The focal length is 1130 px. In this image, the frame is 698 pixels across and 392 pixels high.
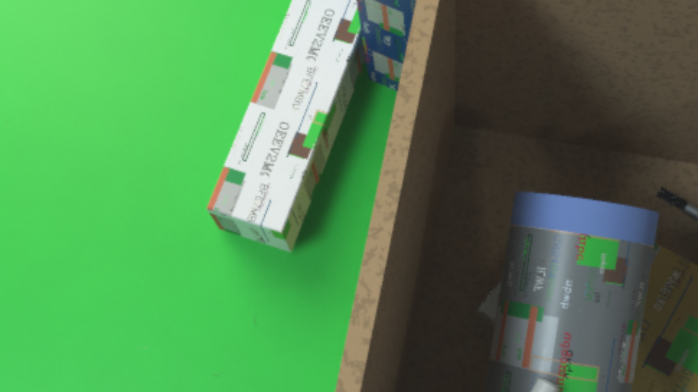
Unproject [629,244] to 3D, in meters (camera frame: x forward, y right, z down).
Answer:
(0.483, 0.121, 0.021)

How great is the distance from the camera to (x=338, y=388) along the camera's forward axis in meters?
0.392

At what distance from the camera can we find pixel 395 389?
0.549m

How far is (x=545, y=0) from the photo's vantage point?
49.9 cm

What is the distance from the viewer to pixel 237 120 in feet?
2.198

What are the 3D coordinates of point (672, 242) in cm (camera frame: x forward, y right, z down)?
(62.0, 18.0, 2.6)

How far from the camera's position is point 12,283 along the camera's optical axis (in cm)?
64.9

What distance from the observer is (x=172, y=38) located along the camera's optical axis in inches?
27.22

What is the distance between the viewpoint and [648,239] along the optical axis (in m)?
0.491

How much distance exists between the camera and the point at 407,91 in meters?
0.426

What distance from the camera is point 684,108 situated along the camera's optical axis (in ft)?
1.873
